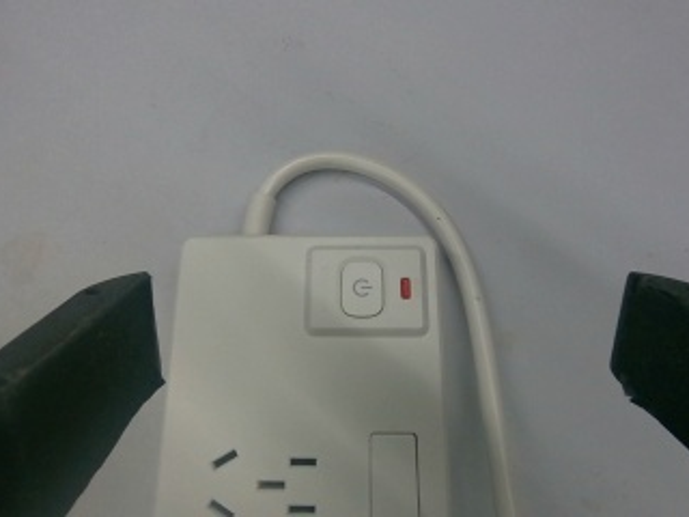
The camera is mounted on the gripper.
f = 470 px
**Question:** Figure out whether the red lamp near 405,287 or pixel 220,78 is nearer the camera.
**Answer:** The closer one is the red lamp near 405,287.

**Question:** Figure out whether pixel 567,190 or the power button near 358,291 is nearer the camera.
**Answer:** The closer one is the power button near 358,291.

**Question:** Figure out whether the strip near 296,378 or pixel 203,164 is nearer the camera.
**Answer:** The closer one is the strip near 296,378.

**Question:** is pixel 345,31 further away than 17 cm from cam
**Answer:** yes

